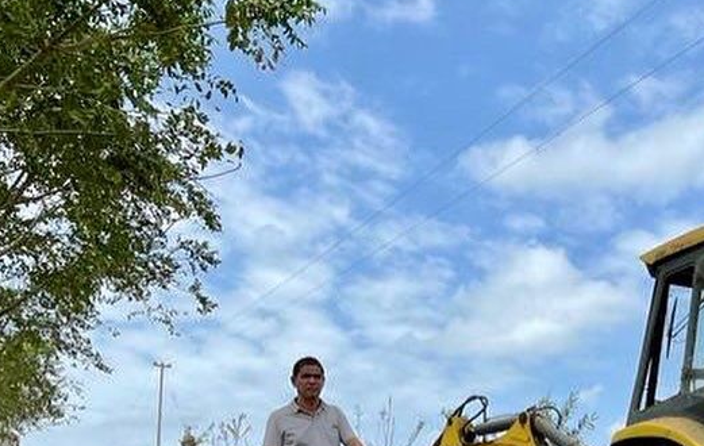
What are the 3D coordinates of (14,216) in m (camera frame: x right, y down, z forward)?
(-4.32, -0.05, 13.67)

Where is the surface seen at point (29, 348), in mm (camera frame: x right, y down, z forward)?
(-5838, 2316, 19075)

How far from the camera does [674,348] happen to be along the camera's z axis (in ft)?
22.7

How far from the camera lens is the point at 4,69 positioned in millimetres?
7844

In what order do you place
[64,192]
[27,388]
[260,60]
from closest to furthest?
[260,60], [64,192], [27,388]

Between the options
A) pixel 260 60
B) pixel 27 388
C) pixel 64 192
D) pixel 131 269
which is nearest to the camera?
pixel 260 60

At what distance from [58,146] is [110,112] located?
847 mm

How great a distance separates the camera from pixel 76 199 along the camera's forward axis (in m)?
11.7

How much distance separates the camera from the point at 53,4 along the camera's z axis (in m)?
6.97

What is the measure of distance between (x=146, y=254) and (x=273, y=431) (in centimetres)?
841

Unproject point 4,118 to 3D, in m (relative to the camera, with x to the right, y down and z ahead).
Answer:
(-2.78, -0.83, 8.64)

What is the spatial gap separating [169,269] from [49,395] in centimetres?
1240

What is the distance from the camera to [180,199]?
508 inches

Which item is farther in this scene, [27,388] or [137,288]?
[27,388]

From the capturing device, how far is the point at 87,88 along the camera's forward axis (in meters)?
7.77

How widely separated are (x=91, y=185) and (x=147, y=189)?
0.49 metres

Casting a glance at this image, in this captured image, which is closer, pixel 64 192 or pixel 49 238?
pixel 64 192

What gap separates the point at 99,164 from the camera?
351 inches

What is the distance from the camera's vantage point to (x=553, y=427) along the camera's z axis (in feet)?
26.4

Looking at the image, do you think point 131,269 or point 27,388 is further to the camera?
point 27,388

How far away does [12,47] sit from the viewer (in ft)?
24.5

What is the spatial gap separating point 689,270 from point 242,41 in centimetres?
353

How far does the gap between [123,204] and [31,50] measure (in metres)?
4.61
